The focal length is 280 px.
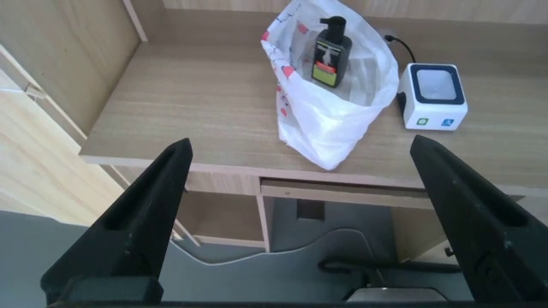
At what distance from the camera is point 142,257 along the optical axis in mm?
86

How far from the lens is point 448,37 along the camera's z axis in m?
0.661

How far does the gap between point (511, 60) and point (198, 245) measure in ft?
3.552

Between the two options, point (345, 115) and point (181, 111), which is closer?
point (345, 115)

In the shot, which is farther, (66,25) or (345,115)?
(66,25)

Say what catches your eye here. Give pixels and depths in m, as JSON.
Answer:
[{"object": "bag", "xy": [330, 111], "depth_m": 0.398}]

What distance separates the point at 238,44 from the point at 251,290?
2.636 feet

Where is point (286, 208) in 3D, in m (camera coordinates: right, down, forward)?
(0.070, 0.199, 1.176)

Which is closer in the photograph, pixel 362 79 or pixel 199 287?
pixel 362 79

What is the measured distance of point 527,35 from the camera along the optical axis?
2.167ft

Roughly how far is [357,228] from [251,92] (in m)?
0.782

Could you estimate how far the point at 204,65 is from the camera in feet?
2.011

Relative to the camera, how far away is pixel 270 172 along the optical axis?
1.561ft

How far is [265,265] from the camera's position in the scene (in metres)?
1.051

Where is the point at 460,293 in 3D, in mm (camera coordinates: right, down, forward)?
(664, 461, 982)

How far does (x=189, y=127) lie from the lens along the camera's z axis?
51.9 cm

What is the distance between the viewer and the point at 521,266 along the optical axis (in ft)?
0.232

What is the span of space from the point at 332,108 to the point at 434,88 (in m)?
0.224
